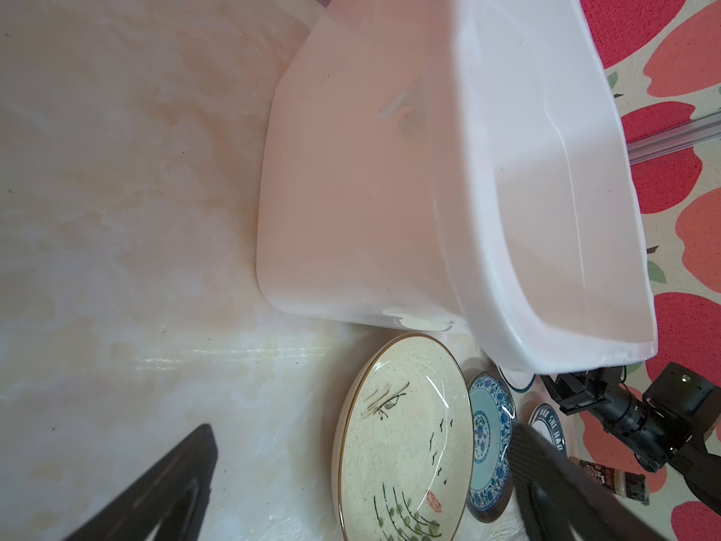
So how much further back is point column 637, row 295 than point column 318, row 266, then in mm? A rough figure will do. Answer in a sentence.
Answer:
In this image, point column 637, row 295 is behind point column 318, row 266 by roughly 127 mm.
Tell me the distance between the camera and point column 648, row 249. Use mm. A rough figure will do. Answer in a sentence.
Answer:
Seen from the camera, point column 648, row 249 lies at a depth of 607 mm.
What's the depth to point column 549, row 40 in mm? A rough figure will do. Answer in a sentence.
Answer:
As far as I can tell, point column 549, row 40 is 227 mm from the camera.
